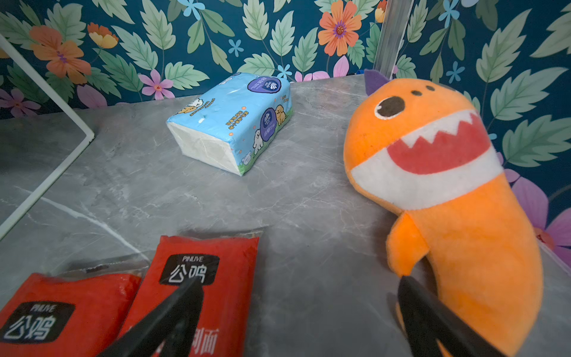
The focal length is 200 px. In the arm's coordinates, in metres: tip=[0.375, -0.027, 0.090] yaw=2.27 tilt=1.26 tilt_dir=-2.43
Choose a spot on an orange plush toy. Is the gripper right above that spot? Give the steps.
Orange plush toy: at (423, 164)
Going straight down, the gripper lands at: (301, 324)
Offset right in the picture ≈ 0.092 m
Offset up in the picture ≈ 0.073 m
Picture right, in the arm's axes = (cos(yaw), sin(yaw)) = (cos(2.27), sin(2.27)) = (-0.644, 0.765)
Picture up, in the arm's axes = (-sin(yaw), cos(yaw)) = (-0.765, -0.644)
Move = offset right * picture right + offset up * picture up = 0.092 * (-0.644, 0.765) + 0.073 * (-0.765, -0.644) = (-0.115, 0.023) m
Goal = tip + move = (0.375, -0.027) + (-0.115, 0.023) = (0.260, -0.004) m
Length of the move = sqrt((-0.115)^2 + 0.023^2) = 0.117 m
Lined up (within 0.02 m)? 0.117 >= 0.02, so no
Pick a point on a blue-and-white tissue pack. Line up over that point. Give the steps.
Blue-and-white tissue pack: at (227, 127)
Going straight down, the gripper lands at: (301, 324)
Offset right in the picture ≈ -0.073 m
Offset up in the picture ≈ 0.152 m
Picture right, in the arm's axes = (cos(yaw), sin(yaw)) = (cos(2.27), sin(2.27)) = (-0.644, 0.765)
Picture up, in the arm's axes = (-sin(yaw), cos(yaw)) = (-0.765, -0.644)
Move = offset right * picture right + offset up * picture up = -0.073 * (-0.644, 0.765) + 0.152 * (-0.765, -0.644) = (-0.069, -0.154) m
Goal = tip + move = (0.375, -0.027) + (-0.069, -0.154) = (0.306, -0.181) m
Length of the move = sqrt((-0.069)^2 + (-0.154)^2) = 0.169 m
Lined up before the move (within 0.02 m)? 0.169 >= 0.02, so no
